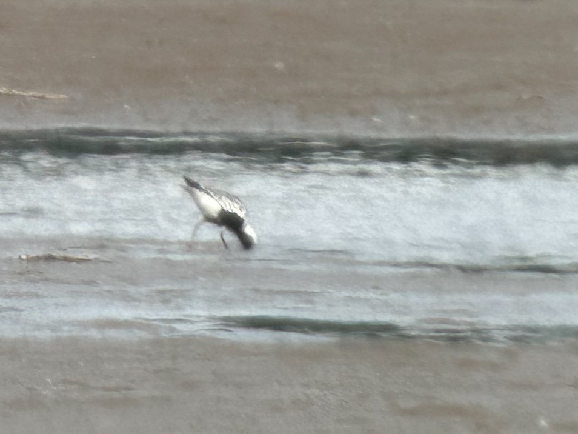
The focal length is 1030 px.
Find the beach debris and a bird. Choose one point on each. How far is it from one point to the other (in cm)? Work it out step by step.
Beach debris: at (56, 257), depth ≈ 253.1 cm
Bird: at (221, 212), depth ≈ 248.9 cm
Gap in the image plane ≈ 42.3 cm
Depth gap = 253.1 − 248.9 = 4.2 cm
Total distance = √(gap in the image plane² + depth gap²) = √(42.3² + 4.2²) = 42.5 cm
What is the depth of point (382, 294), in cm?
252.3
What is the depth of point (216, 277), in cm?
253.8
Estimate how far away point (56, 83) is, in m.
2.530
